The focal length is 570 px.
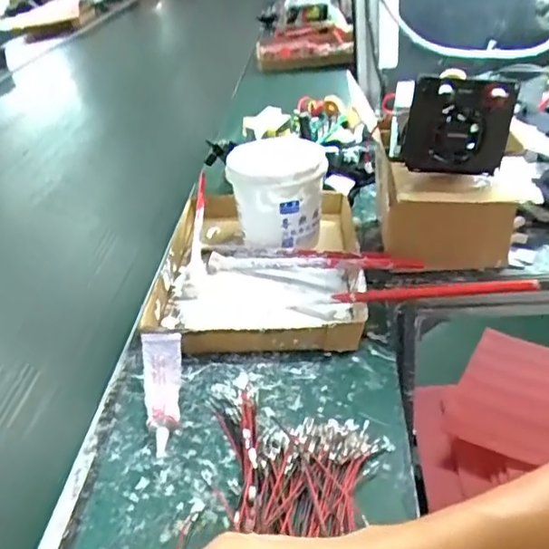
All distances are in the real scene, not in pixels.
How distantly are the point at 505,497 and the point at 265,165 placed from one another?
48.4 centimetres

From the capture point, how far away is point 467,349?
1.399 m

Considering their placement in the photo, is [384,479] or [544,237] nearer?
[384,479]

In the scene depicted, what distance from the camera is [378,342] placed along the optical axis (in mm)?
598

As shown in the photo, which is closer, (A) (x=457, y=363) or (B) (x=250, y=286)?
(B) (x=250, y=286)

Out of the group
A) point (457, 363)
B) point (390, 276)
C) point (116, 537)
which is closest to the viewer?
point (116, 537)

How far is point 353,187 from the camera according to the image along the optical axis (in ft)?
2.976

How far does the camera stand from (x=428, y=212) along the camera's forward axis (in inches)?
22.72

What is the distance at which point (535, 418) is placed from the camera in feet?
3.354

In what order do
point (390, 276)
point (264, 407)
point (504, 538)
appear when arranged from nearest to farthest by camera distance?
point (504, 538) < point (264, 407) < point (390, 276)

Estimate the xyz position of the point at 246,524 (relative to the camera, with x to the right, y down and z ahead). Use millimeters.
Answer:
(-20, 184, 423)

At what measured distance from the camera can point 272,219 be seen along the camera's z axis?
2.386 feet

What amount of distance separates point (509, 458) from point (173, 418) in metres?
0.725

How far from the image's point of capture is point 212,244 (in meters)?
0.812

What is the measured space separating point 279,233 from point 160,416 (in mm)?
314

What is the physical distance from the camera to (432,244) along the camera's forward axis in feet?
2.084

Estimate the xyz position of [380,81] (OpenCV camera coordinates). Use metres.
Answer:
(0.233, -0.427, 1.262)

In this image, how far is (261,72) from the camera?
1.749m

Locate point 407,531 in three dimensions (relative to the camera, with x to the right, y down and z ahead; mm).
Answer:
(72, 140, 311)

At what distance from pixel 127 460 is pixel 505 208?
1.403 ft

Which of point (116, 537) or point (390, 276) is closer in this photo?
point (116, 537)

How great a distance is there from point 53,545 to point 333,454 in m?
0.227

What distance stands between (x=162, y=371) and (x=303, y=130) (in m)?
0.587
